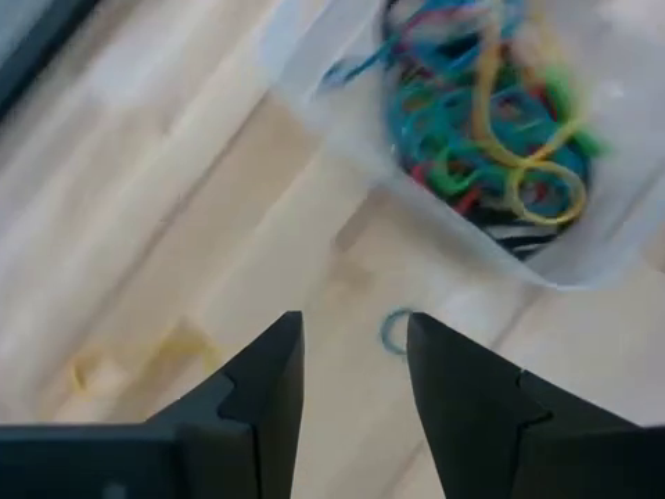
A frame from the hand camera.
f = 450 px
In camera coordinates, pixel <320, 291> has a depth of 28.2 cm.
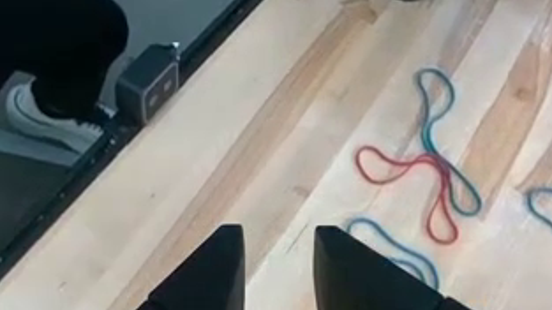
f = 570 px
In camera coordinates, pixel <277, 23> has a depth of 53.9 cm.
